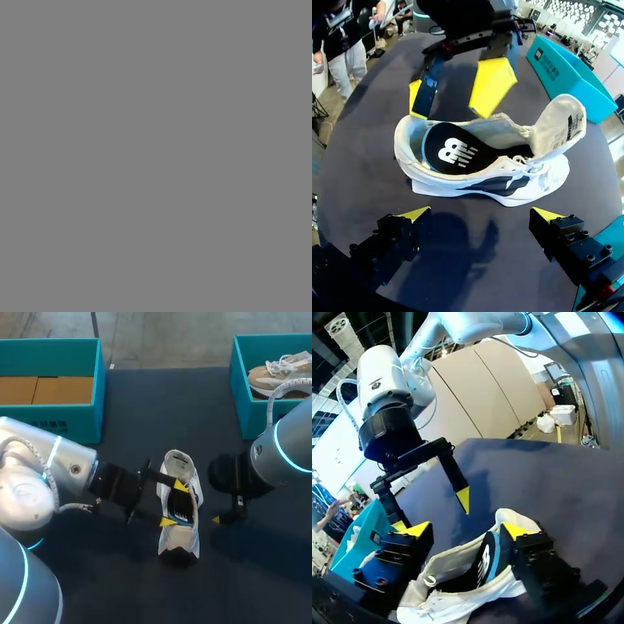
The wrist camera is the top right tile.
<question>Quick one: depth of the shoe seen at (524,185)?</question>
<answer>0.178 m.</answer>
<question>From the shoe seen at (524,185), how far is pixel (434,205)?</question>
<answer>0.141 m</answer>
<question>Identify whichever of pixel (438,202) and the insole seen at (453,151) lies farther from the camera.</question>
<answer>It's pixel (438,202).</answer>
<question>please estimate depth for pixel (508,248)</question>
<answer>It's about 0.186 m away.</answer>
<question>What's the z-distance of pixel (434,205) from the camera?</question>
<answer>0.205 m from the camera.</answer>
